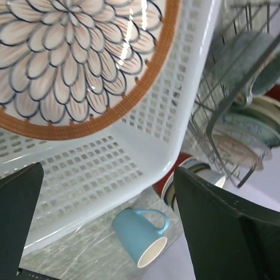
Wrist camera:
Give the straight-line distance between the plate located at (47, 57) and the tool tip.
0.109 metres
